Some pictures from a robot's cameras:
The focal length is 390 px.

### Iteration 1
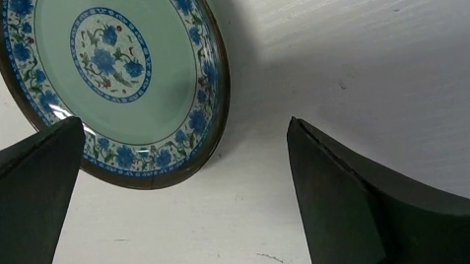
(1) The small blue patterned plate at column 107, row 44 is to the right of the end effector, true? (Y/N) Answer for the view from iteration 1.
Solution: N

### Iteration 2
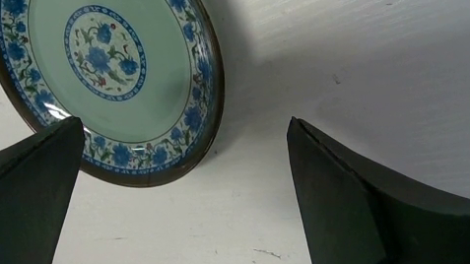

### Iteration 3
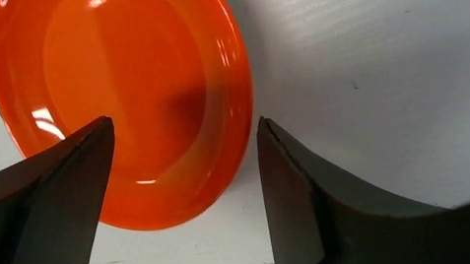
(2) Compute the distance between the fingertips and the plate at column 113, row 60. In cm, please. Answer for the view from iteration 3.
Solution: That's about 6.5 centimeters.
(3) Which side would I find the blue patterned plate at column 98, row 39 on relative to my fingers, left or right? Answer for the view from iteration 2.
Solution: Easy: left.
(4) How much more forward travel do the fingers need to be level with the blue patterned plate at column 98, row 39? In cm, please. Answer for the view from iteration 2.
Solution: The blue patterned plate at column 98, row 39 is 6.5 centimeters ahead.
